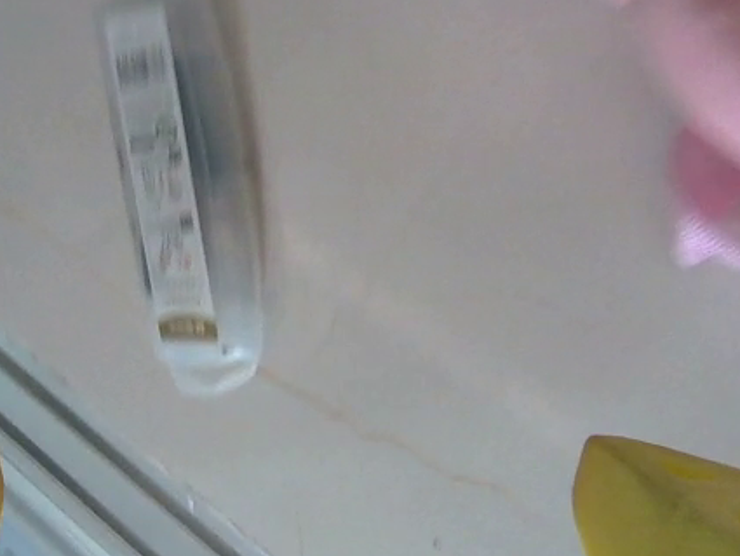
Question: The gripper tips — how far from the printed label at (148, 100)? Report lengths in centimeters.
Answer: Approximately 15.6 centimeters.

